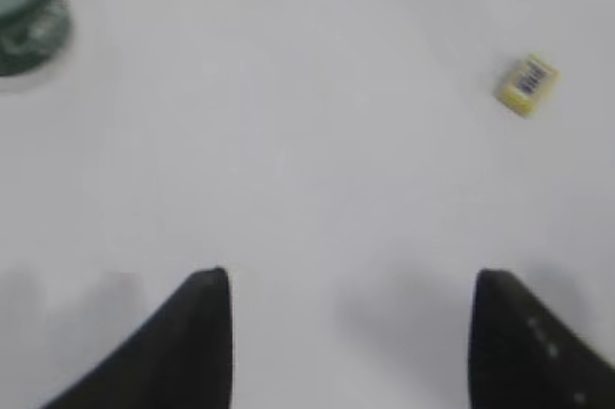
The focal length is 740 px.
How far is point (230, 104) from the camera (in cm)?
40.1
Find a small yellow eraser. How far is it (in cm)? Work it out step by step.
Pixel: (530, 81)
Edge pixels: (510, 72), (542, 96)
Span in pixels = sqrt((542 - 510)**2 + (96 - 72)**2) = 40 px
Real span ~ 2.2 cm
Distance from the camera = focal length * real span / span in pixels = 740 * 2.2 / 40 = 40.7 cm
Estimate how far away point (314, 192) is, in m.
0.384
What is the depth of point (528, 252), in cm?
38.5
